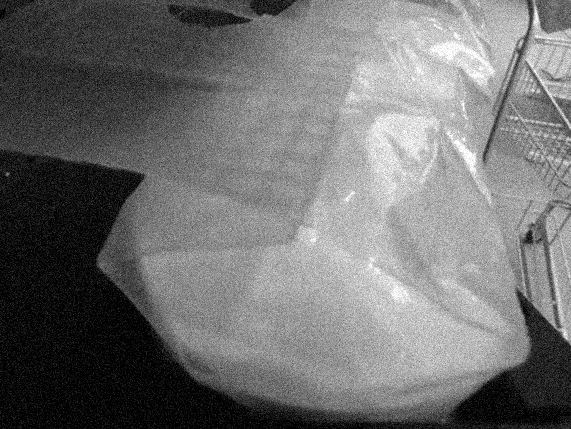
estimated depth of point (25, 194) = 0.296 m
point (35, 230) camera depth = 0.279 m
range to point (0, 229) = 0.273 m
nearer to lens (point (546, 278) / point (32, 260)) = point (32, 260)
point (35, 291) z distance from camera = 0.248 m
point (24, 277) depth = 0.254 m
